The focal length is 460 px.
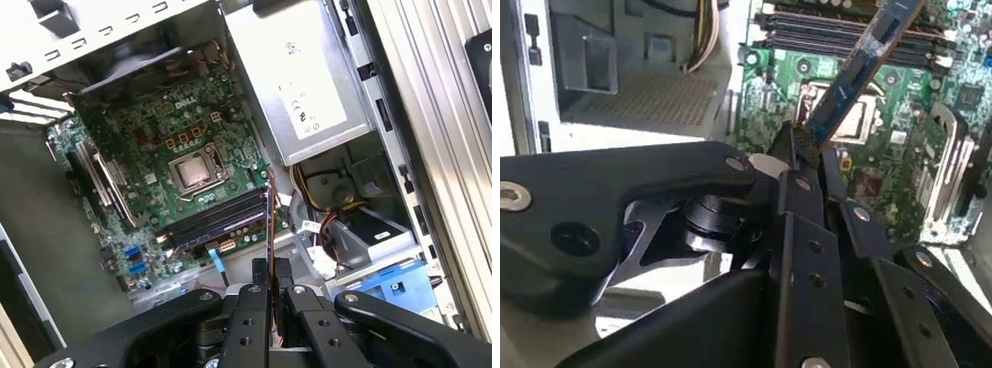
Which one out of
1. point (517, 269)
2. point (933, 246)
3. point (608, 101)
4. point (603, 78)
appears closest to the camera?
point (517, 269)

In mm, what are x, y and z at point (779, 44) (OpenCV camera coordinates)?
(27, -112, 361)

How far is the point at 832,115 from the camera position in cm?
15.4

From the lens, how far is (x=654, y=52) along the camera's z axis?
38.5 centimetres

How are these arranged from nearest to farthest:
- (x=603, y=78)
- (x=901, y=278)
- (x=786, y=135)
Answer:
(x=901, y=278) → (x=786, y=135) → (x=603, y=78)

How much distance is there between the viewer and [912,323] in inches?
3.14

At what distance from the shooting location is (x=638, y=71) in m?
0.370

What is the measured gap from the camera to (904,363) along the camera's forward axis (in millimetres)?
72

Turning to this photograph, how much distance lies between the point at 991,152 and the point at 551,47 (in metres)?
0.365

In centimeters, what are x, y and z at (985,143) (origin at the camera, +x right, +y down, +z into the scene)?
(21.7, -3.6, 39.3)

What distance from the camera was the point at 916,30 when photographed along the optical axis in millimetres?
342

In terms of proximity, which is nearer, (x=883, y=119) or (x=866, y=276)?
(x=866, y=276)

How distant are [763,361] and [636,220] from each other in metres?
0.039

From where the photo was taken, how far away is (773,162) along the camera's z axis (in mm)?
134

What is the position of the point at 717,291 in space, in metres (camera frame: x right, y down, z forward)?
(-0.005, 0.019, 0.081)

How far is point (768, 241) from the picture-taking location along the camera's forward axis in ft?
0.325

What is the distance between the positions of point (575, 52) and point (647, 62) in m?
0.148

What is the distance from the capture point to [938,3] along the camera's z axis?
0.342m

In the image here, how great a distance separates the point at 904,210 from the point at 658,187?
34.8cm

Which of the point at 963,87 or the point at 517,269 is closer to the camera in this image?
the point at 517,269

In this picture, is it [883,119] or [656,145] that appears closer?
[656,145]

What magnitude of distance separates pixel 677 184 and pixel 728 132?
1.030ft

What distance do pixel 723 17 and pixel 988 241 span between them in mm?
317
